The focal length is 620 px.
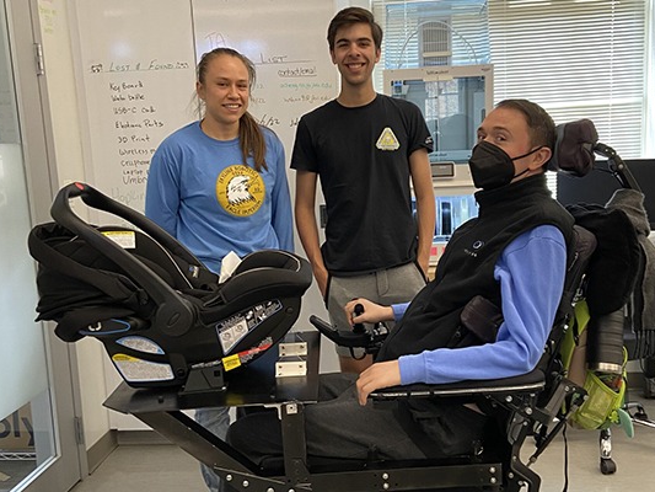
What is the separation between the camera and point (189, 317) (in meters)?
1.24

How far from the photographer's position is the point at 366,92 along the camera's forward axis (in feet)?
7.49

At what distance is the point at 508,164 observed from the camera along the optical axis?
1.45 metres

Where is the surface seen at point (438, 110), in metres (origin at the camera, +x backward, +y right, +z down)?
(-3.07, 0.55, -0.67)

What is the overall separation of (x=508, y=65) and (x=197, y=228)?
2.31 m

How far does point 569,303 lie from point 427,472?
49 centimetres

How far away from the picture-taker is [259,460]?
56.4 inches

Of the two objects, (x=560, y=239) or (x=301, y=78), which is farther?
(x=301, y=78)

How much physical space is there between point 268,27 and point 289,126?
1.49 feet

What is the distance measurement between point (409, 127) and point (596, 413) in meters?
1.23

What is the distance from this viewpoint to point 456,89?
9.93 ft

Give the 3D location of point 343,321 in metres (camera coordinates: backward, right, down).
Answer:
(-2.33, 0.06, 0.28)

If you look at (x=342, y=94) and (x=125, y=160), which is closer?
(x=342, y=94)

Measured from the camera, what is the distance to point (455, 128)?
3088 millimetres

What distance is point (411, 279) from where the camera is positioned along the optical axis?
7.52 feet

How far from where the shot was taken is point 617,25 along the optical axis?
3417mm

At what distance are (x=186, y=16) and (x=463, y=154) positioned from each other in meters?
1.46

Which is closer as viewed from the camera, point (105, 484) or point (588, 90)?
point (105, 484)

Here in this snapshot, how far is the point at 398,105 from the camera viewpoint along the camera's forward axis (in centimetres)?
233

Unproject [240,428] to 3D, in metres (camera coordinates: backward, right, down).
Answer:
(-1.47, -0.21, 0.43)

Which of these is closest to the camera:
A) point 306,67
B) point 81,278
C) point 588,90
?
point 81,278

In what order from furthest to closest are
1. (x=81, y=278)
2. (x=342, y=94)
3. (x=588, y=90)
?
(x=588, y=90)
(x=342, y=94)
(x=81, y=278)

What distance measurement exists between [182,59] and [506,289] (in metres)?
2.11
